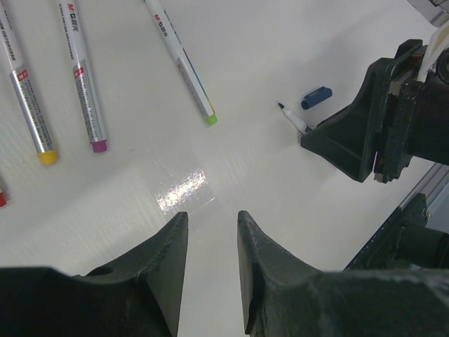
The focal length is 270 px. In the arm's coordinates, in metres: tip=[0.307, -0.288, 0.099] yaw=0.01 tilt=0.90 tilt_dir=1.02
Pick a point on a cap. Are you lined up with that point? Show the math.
Cap: at (49, 158)
Going straight down, the gripper lands at: (158, 192)
Gap right in the picture ≈ -0.072 m
Gap up in the picture ≈ 0.031 m
Picture right, in the arm's axes = (cos(yaw), sin(yaw)) = (cos(0.01), sin(0.01)) = (1.000, 0.010)
Picture up, in the arm's axes = (-sin(yaw), cos(yaw)) = (-0.010, 1.000)
Move = gap right · picture right + gap up · picture up = -0.072 · (1.000, 0.010) + 0.031 · (-0.010, 1.000) = (-0.072, 0.030) m
New position = tip + move = (0.307, -0.288) + (-0.072, 0.030) = (0.235, -0.258) m
Distance to move = √((-0.072)² + 0.030²) = 0.078 m
Lined up (within 0.02 m)? 0.078 ≥ 0.02, so no
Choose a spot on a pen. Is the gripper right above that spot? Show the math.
Pen: at (78, 60)
Going straight down, the gripper lands at: (158, 192)
Gap right in the picture ≈ -0.053 m
Gap up in the picture ≈ 0.091 m
Picture right, in the arm's axes = (cos(yaw), sin(yaw)) = (cos(0.01), sin(0.01)) = (1.000, 0.010)
Picture up, in the arm's axes = (-sin(yaw), cos(yaw)) = (-0.010, 1.000)
Move = gap right · picture right + gap up · picture up = -0.053 · (1.000, 0.010) + 0.091 · (-0.010, 1.000) = (-0.054, 0.090) m
New position = tip + move = (0.307, -0.288) + (-0.054, 0.090) = (0.253, -0.198) m
Distance to move = √((-0.054)² + 0.090²) = 0.105 m
Lined up (within 0.02 m)? 0.105 ≥ 0.02, so no
